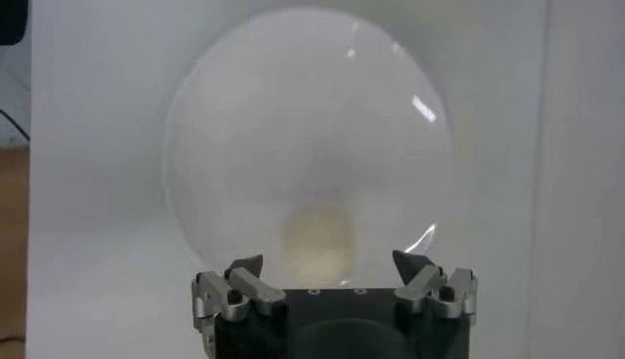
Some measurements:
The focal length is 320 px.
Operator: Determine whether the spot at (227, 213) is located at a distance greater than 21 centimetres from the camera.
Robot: Yes.
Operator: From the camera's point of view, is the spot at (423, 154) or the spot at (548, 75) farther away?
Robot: My answer is the spot at (548, 75).
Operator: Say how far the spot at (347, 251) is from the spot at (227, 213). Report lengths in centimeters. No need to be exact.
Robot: It comes to 14 centimetres.
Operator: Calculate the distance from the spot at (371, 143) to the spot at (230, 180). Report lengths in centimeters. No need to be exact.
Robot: Close to 16 centimetres.
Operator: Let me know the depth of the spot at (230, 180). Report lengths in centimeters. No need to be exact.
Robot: Close to 33 centimetres.
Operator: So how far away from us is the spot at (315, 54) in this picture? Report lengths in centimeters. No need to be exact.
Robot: I'd say 34 centimetres.
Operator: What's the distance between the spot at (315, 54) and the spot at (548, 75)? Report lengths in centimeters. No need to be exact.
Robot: About 34 centimetres, straight-line.
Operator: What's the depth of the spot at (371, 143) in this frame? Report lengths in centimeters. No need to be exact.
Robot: Its depth is about 37 centimetres.
